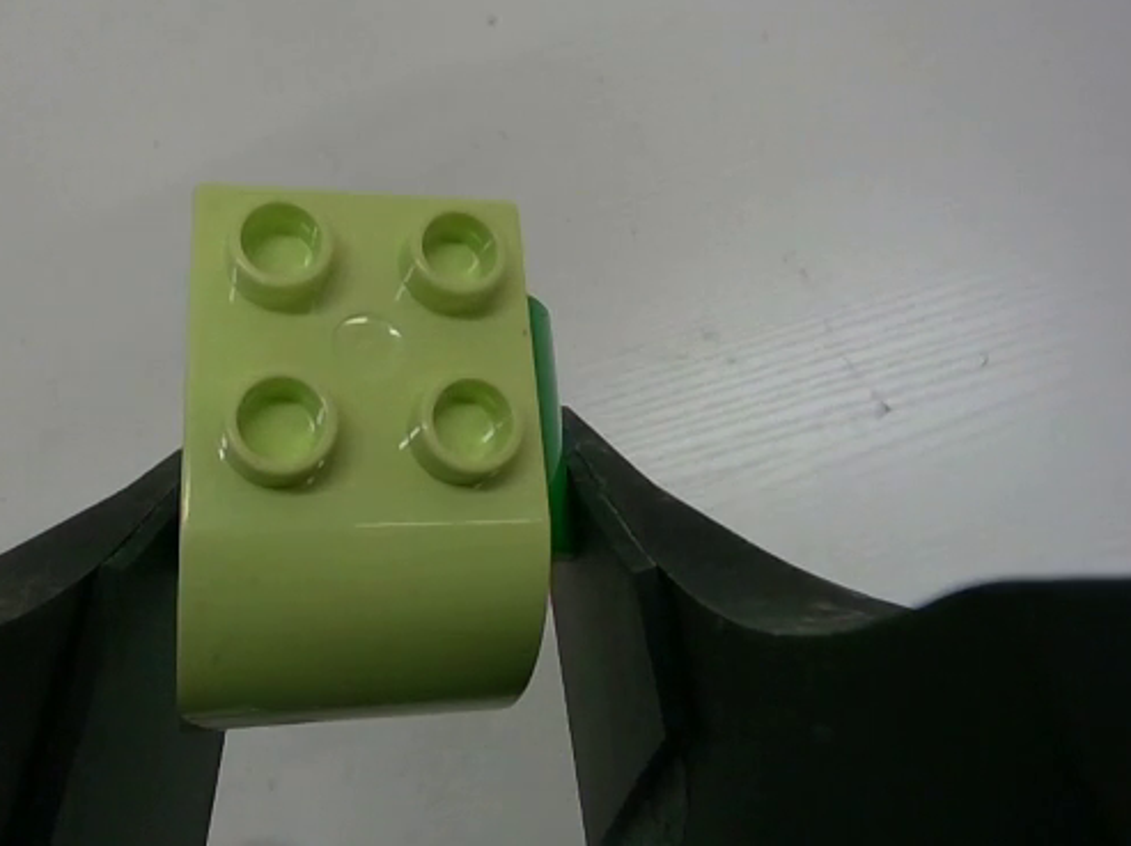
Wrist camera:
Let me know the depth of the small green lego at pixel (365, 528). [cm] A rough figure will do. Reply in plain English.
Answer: Measured from the camera, the small green lego at pixel (365, 528) is 10 centimetres away.
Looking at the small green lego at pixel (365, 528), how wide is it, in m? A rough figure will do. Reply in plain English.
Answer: To grasp the small green lego at pixel (365, 528), the gripper must open about 0.04 metres.
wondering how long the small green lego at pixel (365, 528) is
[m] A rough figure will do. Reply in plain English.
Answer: Measured end to end, the small green lego at pixel (365, 528) is approximately 0.06 metres.
